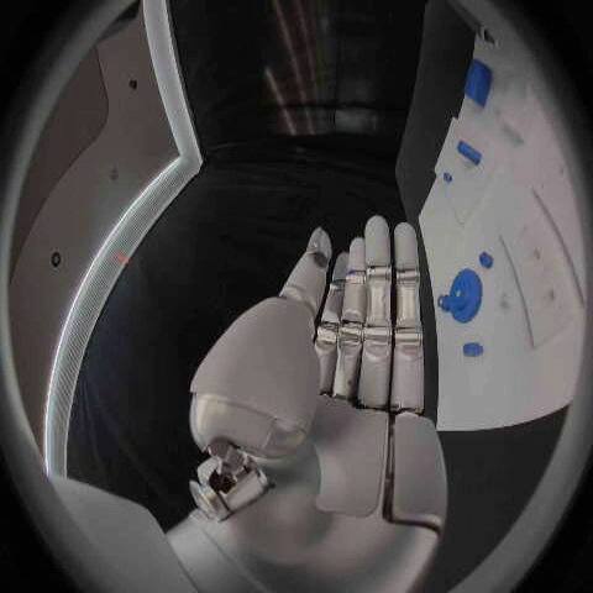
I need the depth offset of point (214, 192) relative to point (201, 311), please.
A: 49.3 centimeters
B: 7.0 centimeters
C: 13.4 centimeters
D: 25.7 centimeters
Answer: A: 49.3 centimeters
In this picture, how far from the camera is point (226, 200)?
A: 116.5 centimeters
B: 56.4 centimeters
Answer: A: 116.5 centimeters
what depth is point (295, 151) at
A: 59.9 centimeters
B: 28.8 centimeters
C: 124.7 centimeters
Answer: C: 124.7 centimeters
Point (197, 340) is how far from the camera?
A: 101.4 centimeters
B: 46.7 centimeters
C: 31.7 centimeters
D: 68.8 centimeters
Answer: D: 68.8 centimeters
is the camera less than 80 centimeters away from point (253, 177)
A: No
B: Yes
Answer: A: No
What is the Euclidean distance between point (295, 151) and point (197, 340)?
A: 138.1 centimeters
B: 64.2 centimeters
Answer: A: 138.1 centimeters
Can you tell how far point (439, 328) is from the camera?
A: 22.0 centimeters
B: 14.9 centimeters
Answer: A: 22.0 centimeters
